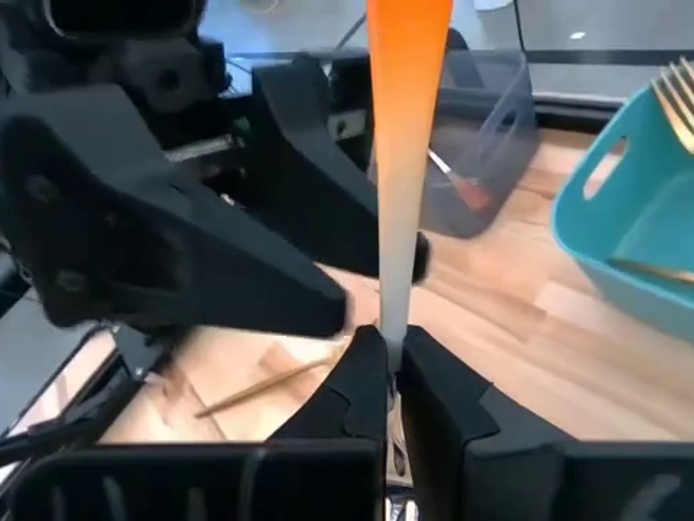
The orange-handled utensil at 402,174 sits 3 in from the camera.
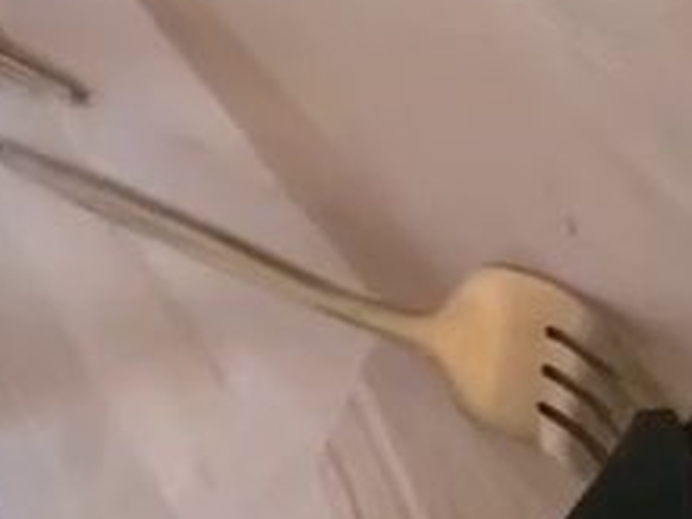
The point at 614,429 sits 5 in from the camera.
